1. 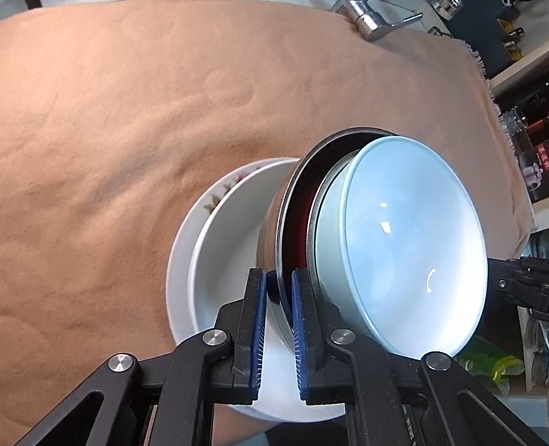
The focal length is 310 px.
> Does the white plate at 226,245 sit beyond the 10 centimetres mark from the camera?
yes
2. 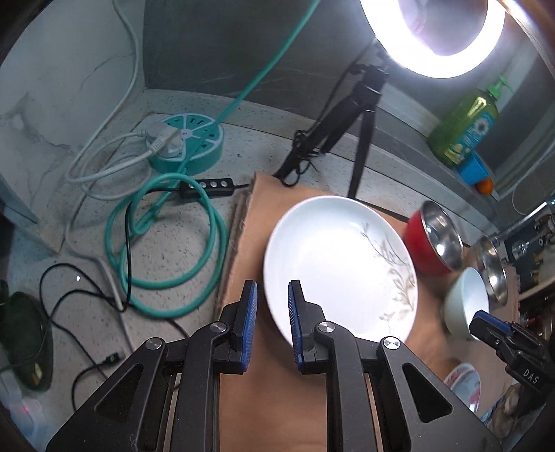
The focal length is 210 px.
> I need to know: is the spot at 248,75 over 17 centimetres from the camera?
yes
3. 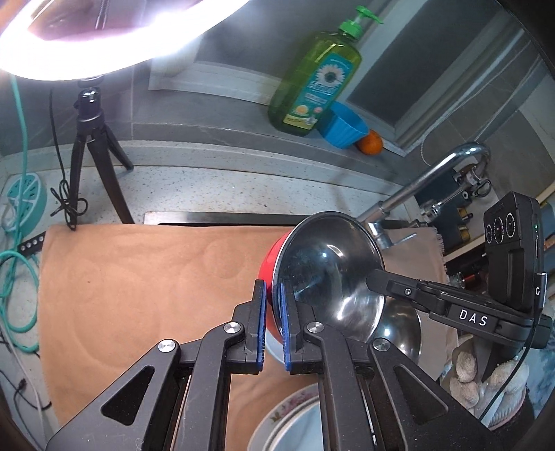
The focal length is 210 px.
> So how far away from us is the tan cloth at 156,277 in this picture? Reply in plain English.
From where the picture was taken, the tan cloth at 156,277 is about 21.5 centimetres away.
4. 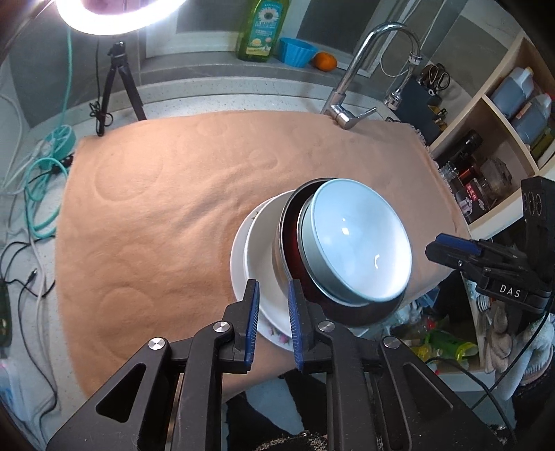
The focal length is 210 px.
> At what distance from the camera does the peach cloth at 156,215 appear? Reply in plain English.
From the lens, the peach cloth at 156,215 is about 23.6 centimetres away.
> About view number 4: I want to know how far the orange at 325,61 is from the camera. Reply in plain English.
The camera depth at the orange at 325,61 is 45.2 centimetres.
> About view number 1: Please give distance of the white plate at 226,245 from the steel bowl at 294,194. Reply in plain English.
Between the white plate at 226,245 and the steel bowl at 294,194, the distance is 6.7 centimetres.
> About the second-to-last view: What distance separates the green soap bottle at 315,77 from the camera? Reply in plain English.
From where the picture was taken, the green soap bottle at 315,77 is about 25.7 centimetres away.
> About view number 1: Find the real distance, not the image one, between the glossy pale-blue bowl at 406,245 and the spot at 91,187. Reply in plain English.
The Euclidean distance from the glossy pale-blue bowl at 406,245 to the spot at 91,187 measures 20.4 centimetres.
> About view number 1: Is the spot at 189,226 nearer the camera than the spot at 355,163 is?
no
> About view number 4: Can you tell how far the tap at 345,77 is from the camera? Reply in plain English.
The camera sees the tap at 345,77 at a depth of 35.5 centimetres.
